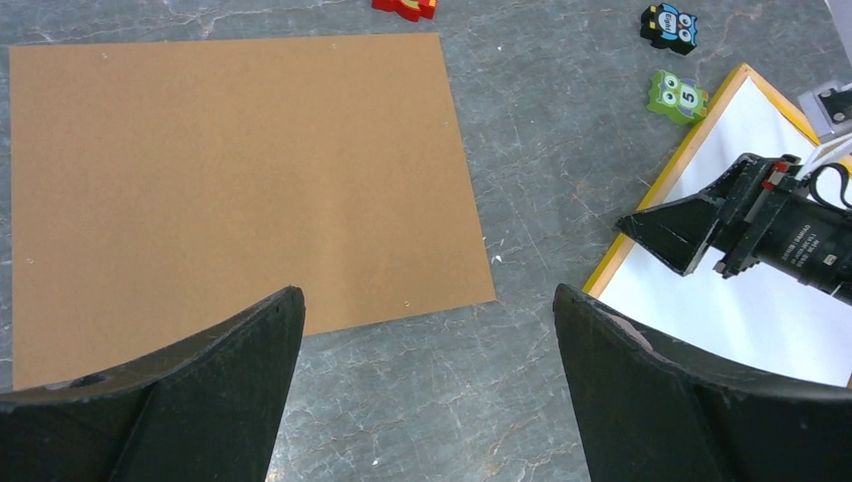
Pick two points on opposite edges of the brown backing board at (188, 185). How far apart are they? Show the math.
Real span ≈ 40.7 cm
Edges: (11, 219), (460, 135)
Span in pixels = √((460 - 11)² + (219 - 135)²) = 457 px
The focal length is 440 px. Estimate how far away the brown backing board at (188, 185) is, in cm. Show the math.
Distance from the camera = focal length · real span / span in pixels = 440 · 40.7 / 457 = 39.2 cm
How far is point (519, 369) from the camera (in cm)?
42.2
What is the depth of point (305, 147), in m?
0.425
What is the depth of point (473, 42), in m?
0.497
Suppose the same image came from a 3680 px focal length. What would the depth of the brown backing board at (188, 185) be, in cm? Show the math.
Distance from the camera = focal length · real span / span in pixels = 3680 · 40.7 / 457 = 327.7 cm
